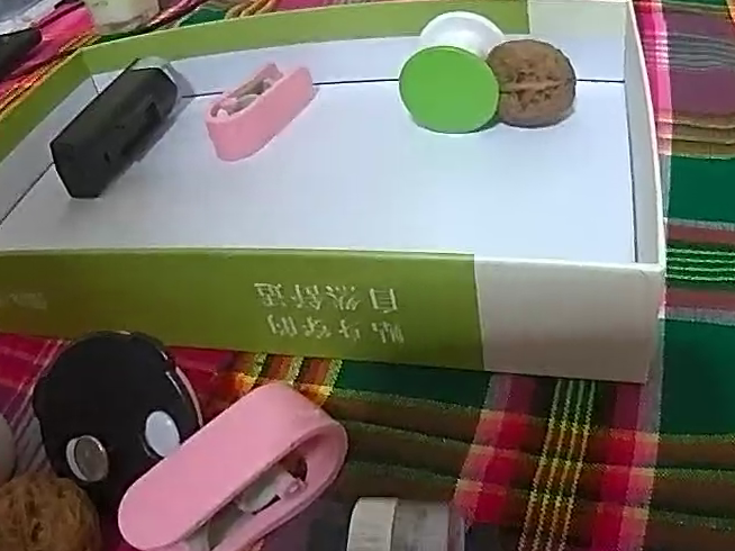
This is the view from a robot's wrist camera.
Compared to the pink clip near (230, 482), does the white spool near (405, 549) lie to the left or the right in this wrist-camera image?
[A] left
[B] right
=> [B]
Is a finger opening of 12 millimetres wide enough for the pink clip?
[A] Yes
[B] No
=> [B]
